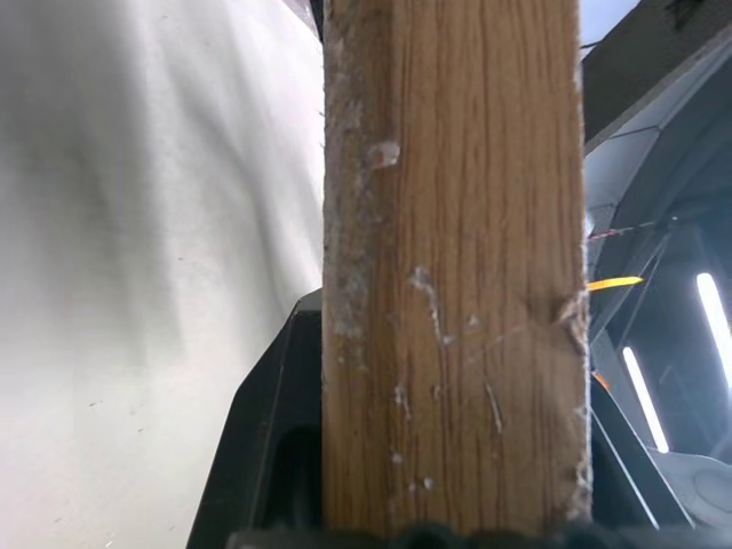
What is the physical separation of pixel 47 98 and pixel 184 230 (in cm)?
8.0

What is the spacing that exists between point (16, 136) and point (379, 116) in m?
0.147

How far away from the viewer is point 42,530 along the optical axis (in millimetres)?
125

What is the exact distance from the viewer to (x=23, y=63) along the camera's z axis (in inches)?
6.04

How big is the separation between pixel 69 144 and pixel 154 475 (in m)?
0.128

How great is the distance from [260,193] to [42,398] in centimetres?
21.6

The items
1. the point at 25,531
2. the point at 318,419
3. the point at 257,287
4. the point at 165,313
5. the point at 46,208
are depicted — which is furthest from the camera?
the point at 257,287

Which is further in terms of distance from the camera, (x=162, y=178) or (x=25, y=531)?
(x=162, y=178)

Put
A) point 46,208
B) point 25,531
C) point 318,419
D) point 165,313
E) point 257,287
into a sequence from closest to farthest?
point 318,419 < point 25,531 < point 46,208 < point 165,313 < point 257,287

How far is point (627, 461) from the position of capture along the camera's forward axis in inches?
2.55

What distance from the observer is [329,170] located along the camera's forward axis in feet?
0.204

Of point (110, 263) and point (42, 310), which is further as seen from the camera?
point (110, 263)

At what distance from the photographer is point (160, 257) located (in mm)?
203

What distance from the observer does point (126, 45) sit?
0.697ft

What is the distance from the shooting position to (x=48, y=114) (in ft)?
0.524

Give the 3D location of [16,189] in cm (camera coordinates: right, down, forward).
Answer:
(-11.1, -2.8, 14.2)

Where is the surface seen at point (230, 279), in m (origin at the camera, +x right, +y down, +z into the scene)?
(-0.077, 0.002, 0.257)

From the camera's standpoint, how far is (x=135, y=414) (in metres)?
0.166

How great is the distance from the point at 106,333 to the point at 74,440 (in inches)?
1.52

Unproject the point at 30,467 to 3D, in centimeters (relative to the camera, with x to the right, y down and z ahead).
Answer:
(-9.5, 5.4, 12.6)

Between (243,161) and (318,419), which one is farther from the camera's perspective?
(243,161)

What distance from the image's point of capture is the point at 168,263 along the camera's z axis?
0.207 meters

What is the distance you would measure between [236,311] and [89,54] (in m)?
0.139
